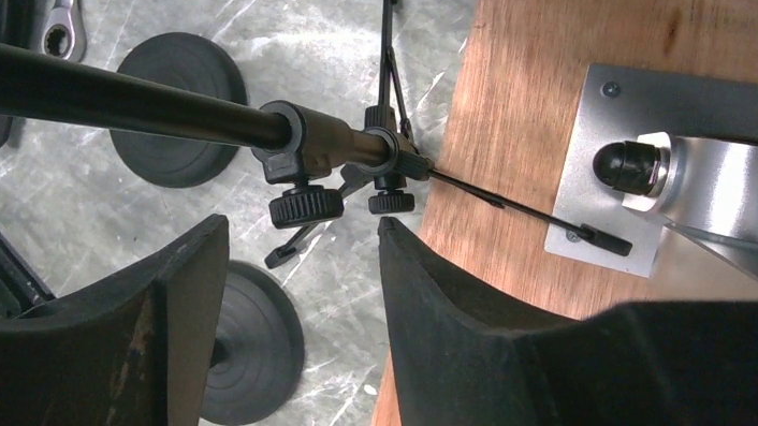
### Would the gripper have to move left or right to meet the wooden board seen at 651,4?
right

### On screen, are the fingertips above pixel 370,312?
yes

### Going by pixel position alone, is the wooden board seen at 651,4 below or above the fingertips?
above

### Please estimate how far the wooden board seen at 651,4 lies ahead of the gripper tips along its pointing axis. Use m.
0.128

